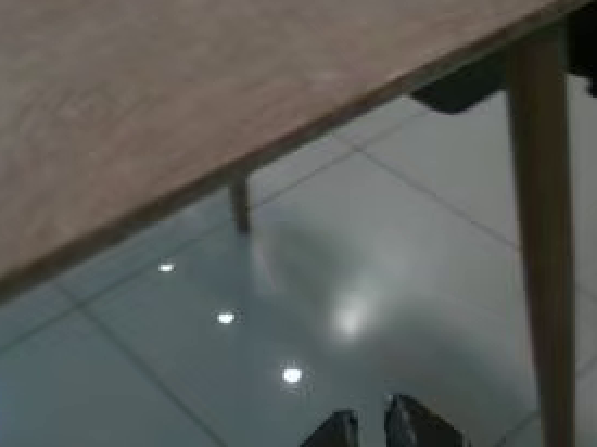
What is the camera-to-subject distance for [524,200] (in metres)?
0.666

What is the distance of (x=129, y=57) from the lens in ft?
1.148

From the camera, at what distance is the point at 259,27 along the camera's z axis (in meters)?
0.369

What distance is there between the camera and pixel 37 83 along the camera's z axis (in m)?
0.335

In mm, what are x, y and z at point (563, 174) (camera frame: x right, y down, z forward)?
(190, -34, 639)

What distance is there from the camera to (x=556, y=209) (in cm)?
66.2

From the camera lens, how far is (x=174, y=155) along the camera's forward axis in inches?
11.95

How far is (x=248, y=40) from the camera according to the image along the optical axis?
14.17 inches

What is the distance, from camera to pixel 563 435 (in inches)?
30.67

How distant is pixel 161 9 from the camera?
1.242ft

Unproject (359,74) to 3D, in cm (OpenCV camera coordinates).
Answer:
(2.3, -5.5, 34.3)

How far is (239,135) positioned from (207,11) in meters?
0.089

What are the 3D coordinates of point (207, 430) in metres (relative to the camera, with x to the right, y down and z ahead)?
(-0.101, 0.231, 0.970)
